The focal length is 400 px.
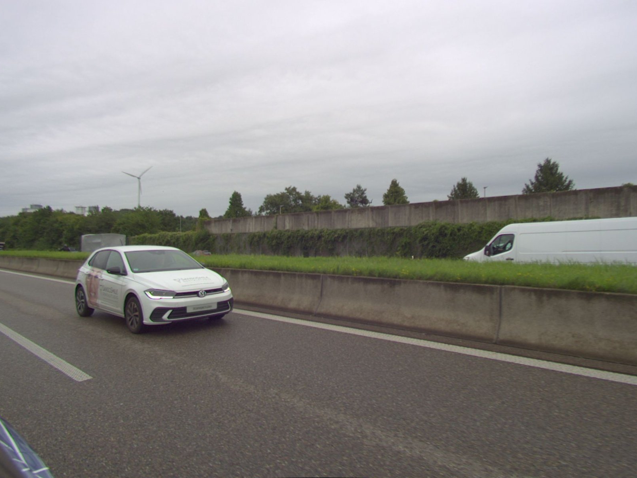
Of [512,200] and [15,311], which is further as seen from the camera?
[512,200]

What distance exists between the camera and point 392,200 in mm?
42966

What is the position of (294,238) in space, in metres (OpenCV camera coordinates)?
(-2.95, -0.07, 49.38)

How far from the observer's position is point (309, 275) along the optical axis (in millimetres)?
8360

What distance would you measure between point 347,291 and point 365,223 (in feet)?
118

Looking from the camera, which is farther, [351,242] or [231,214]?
[231,214]

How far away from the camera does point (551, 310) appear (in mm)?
5330

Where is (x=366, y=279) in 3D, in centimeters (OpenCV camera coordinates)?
(90, 74, 739)

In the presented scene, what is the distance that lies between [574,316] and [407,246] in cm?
3404

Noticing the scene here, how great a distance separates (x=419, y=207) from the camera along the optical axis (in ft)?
128

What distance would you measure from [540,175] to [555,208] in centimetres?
1907

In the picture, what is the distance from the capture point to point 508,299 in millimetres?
5711

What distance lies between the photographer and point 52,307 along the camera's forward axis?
985 cm

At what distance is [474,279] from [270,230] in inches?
1907

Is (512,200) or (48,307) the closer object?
(48,307)

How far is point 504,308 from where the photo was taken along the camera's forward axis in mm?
5699

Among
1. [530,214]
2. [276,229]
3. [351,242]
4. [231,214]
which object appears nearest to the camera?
[530,214]

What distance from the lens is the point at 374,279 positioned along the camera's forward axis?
728cm

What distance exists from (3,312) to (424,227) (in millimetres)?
33299

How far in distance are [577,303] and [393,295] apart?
2.75 m

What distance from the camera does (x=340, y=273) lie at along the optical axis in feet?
26.7

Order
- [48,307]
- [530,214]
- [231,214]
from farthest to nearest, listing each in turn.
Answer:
[231,214]
[530,214]
[48,307]

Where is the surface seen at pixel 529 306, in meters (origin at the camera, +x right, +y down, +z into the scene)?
(2.93, 0.90, 5.47)
